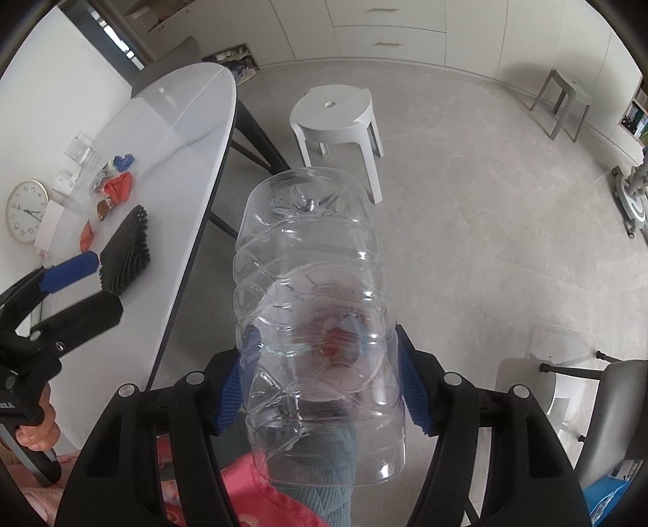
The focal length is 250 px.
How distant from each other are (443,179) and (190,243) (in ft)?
3.61

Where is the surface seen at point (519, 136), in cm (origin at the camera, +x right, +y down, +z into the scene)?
(115.7, -77.6, 97.5)

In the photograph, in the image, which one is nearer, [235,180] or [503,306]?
[503,306]

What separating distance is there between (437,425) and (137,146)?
0.69 metres

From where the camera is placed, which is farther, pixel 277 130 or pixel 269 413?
pixel 277 130

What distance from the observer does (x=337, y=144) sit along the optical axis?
1.21 m

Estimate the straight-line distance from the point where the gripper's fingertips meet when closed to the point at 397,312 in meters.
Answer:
0.84

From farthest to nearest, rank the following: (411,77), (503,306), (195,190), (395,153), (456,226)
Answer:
(411,77)
(395,153)
(456,226)
(503,306)
(195,190)

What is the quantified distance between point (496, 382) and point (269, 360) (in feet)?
3.42

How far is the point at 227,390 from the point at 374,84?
5.957 ft

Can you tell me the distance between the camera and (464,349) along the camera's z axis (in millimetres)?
802

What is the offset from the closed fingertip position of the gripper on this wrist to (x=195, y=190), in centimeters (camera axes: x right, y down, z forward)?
(-17.5, -14.2, 17.0)

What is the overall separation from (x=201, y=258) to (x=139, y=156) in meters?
0.85

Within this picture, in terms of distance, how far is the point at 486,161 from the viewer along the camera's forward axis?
98.7 cm

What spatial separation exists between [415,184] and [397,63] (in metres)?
1.21

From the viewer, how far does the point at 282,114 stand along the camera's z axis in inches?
55.11

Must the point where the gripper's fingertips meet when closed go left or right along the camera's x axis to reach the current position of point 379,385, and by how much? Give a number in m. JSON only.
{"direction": "right", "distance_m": 0.020}

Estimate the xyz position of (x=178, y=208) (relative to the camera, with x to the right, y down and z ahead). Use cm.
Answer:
(-20.0, -8.3, 29.9)

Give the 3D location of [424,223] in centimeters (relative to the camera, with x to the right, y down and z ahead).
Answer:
(42.7, -18.4, 98.0)

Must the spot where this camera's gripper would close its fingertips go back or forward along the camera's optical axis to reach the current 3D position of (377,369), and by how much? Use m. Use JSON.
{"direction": "back", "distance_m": 0.043}

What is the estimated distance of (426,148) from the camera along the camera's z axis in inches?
42.70

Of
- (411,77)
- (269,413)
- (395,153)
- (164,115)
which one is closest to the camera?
(269,413)

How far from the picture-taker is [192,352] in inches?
41.02

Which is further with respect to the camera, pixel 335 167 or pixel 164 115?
pixel 335 167

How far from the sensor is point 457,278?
0.88 meters

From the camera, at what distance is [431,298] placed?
0.89 m

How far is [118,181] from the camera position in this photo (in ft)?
1.13
